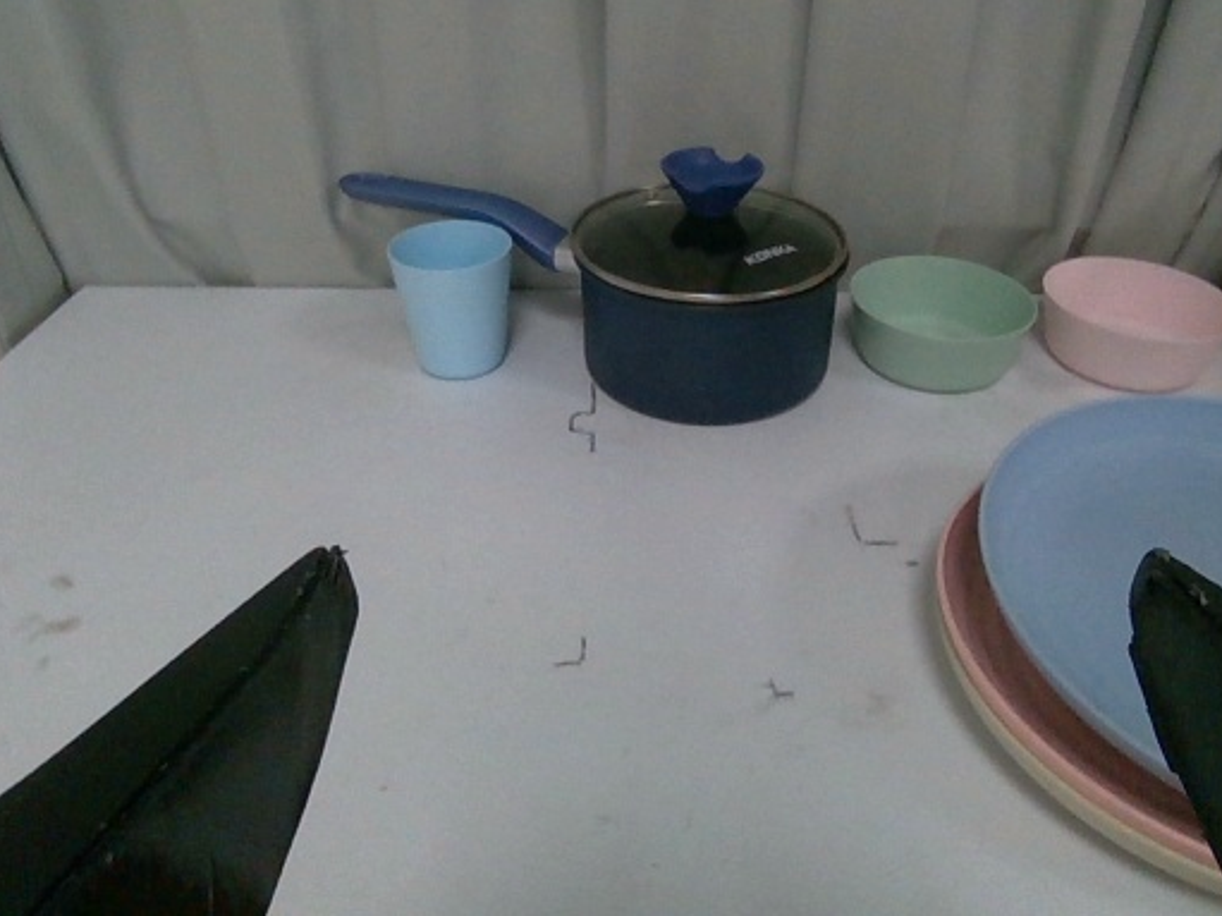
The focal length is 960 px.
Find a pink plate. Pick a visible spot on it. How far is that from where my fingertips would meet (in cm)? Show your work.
Where the fingertips would meet: at (719, 556), depth ≈ 10.2 cm
Pink plate: at (1106, 790), depth ≈ 32.5 cm
Forward = object depth - fingertip depth = 32.5 - 10.2 = 22.3 cm
Right of the fingertips ≈ 15.3 cm
Down from the fingertips ≈ 12.8 cm
Total distance = √(forward² + right² + down²) = √(22.3² + 15.3² + 12.8²) = 29.9 cm
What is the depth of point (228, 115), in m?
0.62
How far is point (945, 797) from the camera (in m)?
0.36
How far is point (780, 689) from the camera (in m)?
0.40
